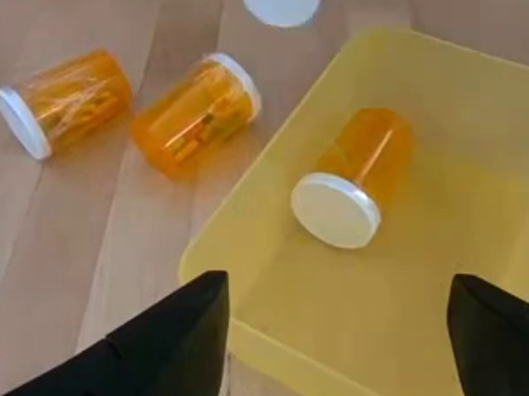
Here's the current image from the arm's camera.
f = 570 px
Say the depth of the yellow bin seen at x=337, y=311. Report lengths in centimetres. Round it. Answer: 28
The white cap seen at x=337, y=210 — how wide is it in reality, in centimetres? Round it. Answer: 5
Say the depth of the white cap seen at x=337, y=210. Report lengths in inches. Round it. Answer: 11
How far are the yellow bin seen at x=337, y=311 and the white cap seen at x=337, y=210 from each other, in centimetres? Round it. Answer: 5
